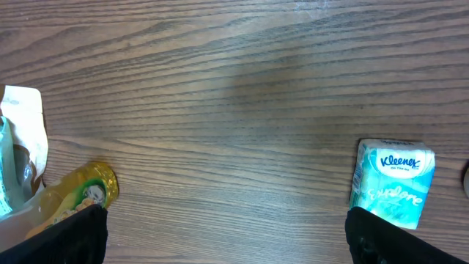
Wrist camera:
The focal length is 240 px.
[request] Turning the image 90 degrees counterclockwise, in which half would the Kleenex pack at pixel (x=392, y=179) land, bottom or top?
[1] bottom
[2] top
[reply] 2
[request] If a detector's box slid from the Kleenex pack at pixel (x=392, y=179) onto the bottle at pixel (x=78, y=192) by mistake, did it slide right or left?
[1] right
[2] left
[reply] 2
